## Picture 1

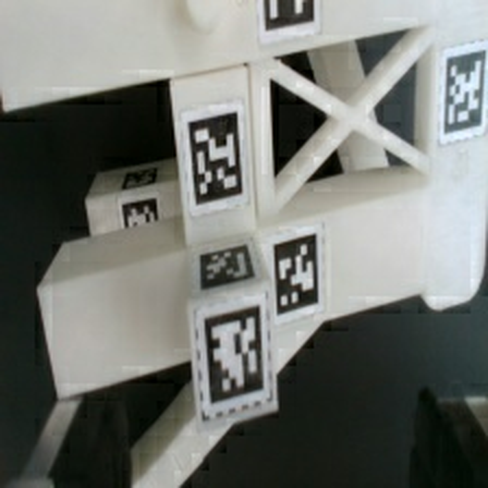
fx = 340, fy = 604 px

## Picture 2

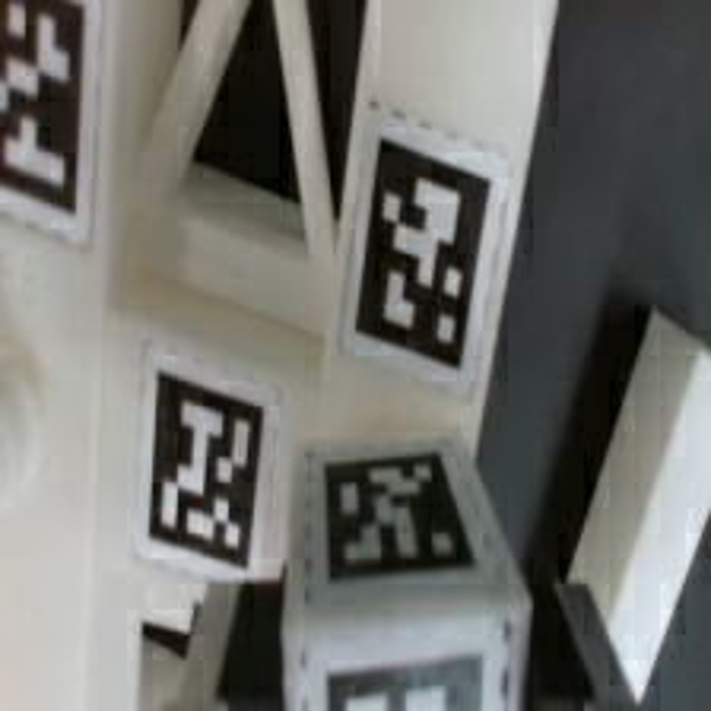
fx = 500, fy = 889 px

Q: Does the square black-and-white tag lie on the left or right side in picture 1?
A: Right.
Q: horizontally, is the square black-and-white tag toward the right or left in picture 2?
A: Left.
